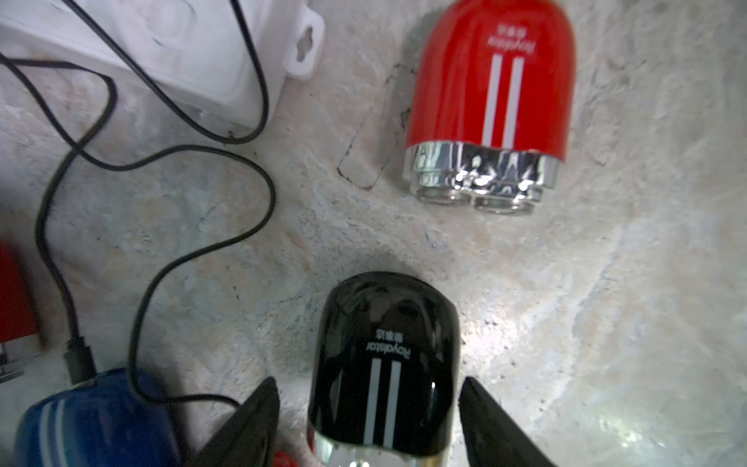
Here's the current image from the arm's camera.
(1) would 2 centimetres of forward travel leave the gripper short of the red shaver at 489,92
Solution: yep
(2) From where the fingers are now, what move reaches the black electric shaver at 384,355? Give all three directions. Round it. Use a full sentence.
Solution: From the current fingertip position, the black electric shaver at 384,355 is reached by moving 0 centimetres to the right, 2 centimetres up and 0 centimetres back.
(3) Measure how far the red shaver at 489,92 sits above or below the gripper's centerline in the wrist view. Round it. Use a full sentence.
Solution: The up/down offset of the red shaver at 489,92 from the tool axis, in the gripper frame, is 9 centimetres up.
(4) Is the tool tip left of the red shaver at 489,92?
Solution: yep
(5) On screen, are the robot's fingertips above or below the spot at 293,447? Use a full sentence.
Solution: The robot's fingertips appear above the spot at 293,447 in the photo.
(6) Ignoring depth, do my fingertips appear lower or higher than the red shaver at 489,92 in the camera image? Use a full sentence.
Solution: The fingertips are lower in the camera image.
